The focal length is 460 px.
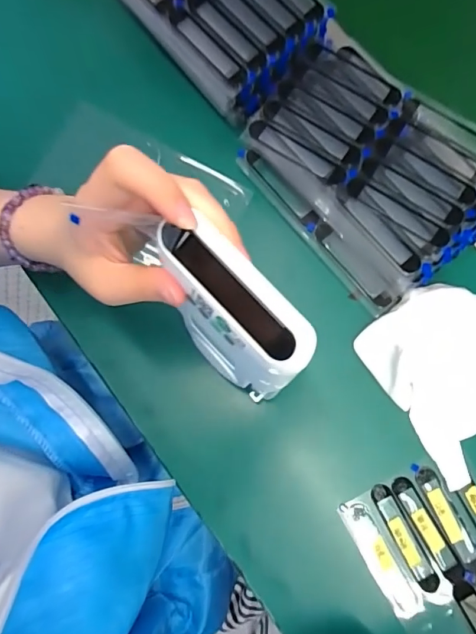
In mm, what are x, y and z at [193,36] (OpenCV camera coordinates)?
(-33, -208, 360)

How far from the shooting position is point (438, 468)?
32.2cm

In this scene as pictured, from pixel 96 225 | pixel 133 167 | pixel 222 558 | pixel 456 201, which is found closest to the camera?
pixel 133 167

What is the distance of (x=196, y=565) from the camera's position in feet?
1.314

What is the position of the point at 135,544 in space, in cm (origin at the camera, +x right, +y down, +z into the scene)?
(-6.2, 13.7, 26.9)

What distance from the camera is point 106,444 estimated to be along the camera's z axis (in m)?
0.315

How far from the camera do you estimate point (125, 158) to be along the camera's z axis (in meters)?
0.198

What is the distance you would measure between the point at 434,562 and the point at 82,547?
24.2cm

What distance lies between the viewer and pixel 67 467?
11.72 inches

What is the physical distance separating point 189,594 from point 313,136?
402 millimetres

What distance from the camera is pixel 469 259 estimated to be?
36.0 centimetres

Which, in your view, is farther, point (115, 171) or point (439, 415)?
point (439, 415)

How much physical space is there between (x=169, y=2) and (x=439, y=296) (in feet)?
0.983

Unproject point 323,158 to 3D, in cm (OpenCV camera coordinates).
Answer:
(6.2, -11.4, 33.7)

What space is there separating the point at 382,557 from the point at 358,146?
0.299m

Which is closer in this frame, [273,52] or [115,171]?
[115,171]

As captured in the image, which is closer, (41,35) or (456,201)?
(456,201)

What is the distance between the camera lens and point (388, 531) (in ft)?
1.042

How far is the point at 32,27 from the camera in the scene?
1.550 feet

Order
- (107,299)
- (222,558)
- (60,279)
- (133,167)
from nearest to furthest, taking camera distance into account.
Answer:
1. (133,167)
2. (107,299)
3. (60,279)
4. (222,558)

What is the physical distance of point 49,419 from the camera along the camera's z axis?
0.286 meters

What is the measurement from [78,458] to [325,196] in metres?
0.251

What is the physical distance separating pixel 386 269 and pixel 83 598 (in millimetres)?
279
